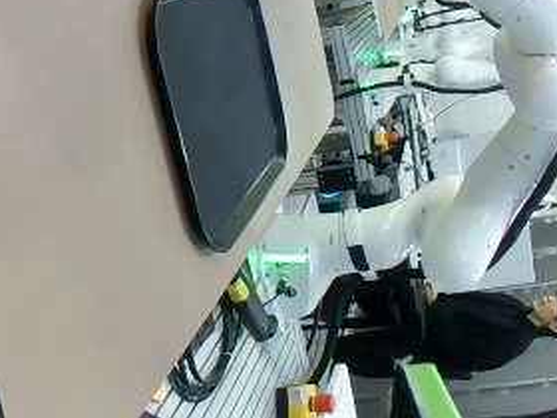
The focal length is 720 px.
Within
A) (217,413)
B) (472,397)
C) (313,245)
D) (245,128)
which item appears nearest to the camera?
(245,128)

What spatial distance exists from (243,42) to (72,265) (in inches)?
17.86

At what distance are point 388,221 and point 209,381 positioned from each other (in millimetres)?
415

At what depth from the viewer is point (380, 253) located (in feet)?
4.03

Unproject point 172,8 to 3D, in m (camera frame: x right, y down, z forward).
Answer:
(-0.100, -0.189, 0.659)

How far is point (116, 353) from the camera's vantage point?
1.703ft

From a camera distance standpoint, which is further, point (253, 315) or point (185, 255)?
point (253, 315)

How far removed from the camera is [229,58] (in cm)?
79.5

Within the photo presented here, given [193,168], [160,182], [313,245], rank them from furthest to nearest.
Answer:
[313,245] > [193,168] > [160,182]

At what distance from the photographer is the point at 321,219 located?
49.70 inches

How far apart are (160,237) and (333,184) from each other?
2435mm

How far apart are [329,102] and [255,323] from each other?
1.398 feet

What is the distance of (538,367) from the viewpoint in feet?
15.05

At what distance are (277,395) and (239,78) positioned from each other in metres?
0.71

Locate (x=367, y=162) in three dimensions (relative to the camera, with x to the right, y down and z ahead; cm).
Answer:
(35.7, -18.5, 289.0)

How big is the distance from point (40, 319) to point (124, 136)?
0.18 m

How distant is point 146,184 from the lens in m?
0.59

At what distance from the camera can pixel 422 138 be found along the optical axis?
327.2 cm

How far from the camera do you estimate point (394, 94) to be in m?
3.09

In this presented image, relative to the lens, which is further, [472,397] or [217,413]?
[472,397]

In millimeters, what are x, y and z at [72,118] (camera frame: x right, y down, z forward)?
(-145, -63, 493)

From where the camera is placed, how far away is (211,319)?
1061 millimetres
